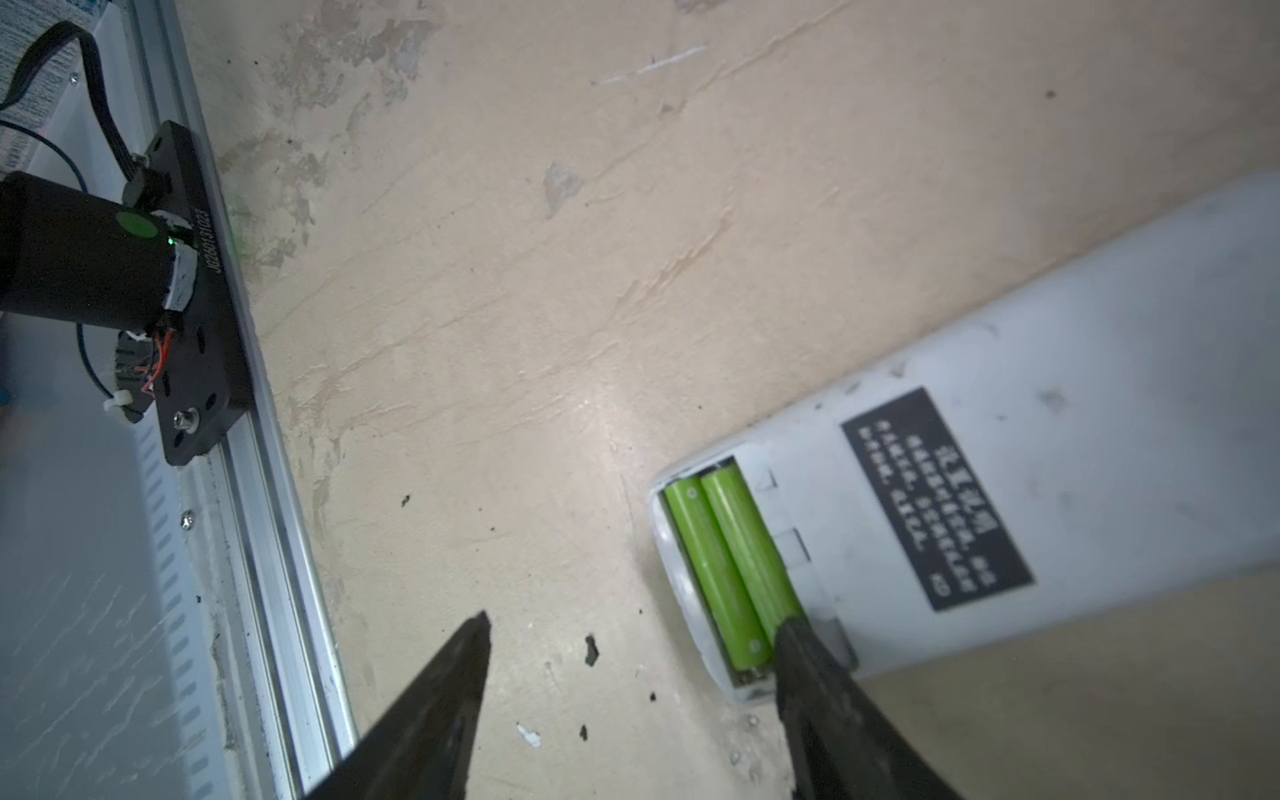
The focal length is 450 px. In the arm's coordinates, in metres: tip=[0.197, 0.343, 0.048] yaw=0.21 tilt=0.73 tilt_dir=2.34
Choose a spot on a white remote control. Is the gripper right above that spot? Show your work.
White remote control: pixel (1081, 428)
Going straight down, the gripper lands at: (681, 603)
Gap right in the picture: about 0.082 m
Gap up in the picture: about 0.042 m
Picture right, in the arm's axes = (cos(yaw), sin(yaw)) = (cos(0.21), sin(0.21)) = (0.978, 0.208)
Picture up, in the arm's axes = (-sin(yaw), cos(yaw)) = (-0.208, 0.978)
Move = gap right * picture right + gap up * picture up = 0.082 * (0.978, 0.208) + 0.042 * (-0.208, 0.978) = (0.071, 0.058) m
Goal = tip + move = (0.197, 0.343) + (0.071, 0.058) = (0.268, 0.401) m
Length of the move = sqrt(0.071^2 + 0.058^2) = 0.092 m
Lined up (within 0.02 m)? 0.092 >= 0.02, so no
